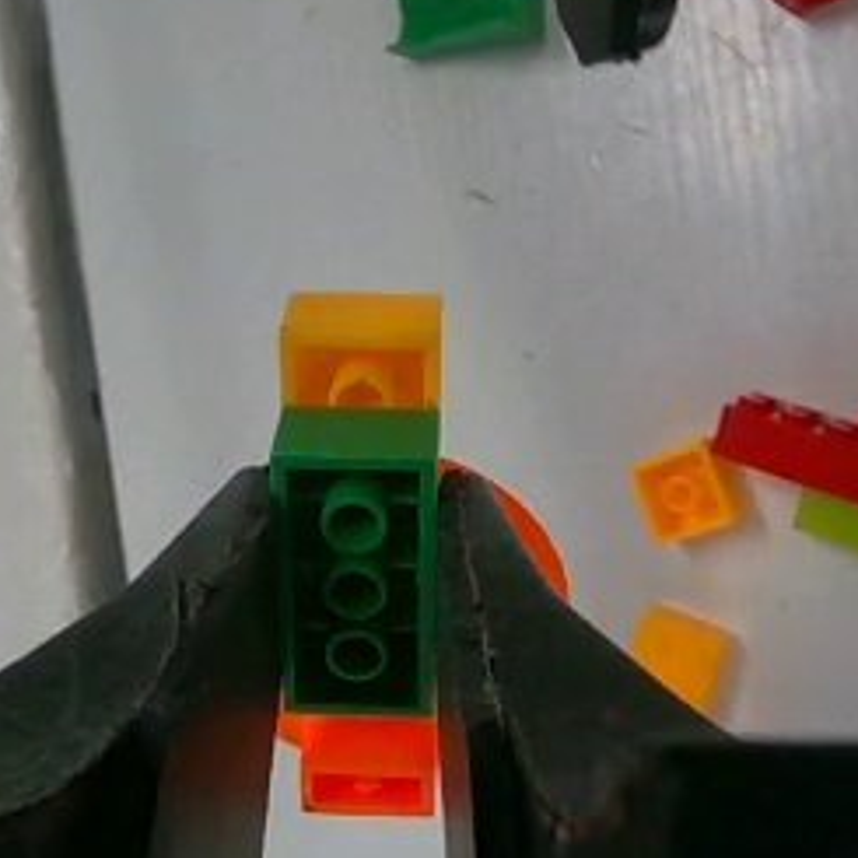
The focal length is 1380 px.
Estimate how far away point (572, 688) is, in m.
0.087
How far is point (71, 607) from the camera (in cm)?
33.8
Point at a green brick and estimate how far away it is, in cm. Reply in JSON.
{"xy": [355, 471], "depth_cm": 13.2}
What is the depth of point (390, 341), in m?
0.137
